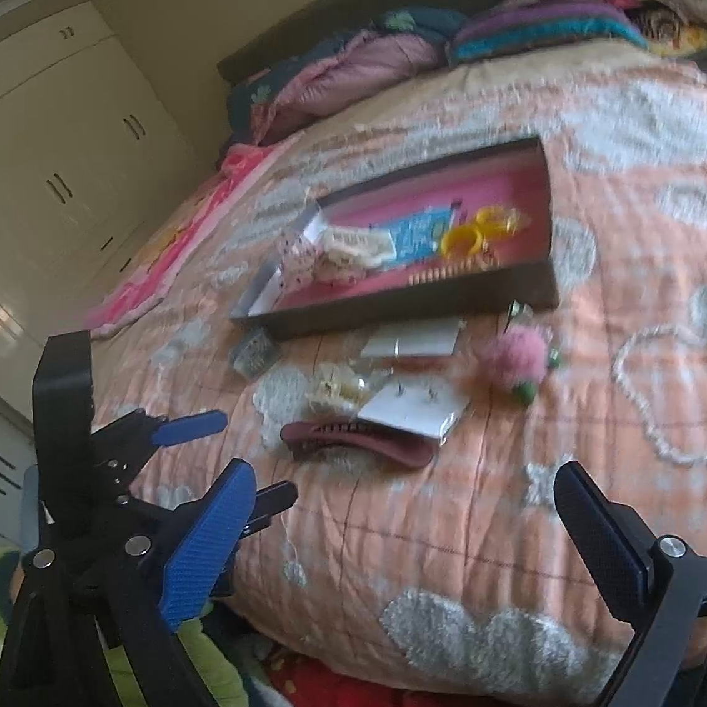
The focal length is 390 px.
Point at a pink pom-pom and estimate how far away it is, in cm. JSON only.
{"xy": [514, 357], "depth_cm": 20.2}
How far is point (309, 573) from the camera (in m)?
0.213
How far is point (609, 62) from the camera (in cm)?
55.7
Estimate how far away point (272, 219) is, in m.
0.605
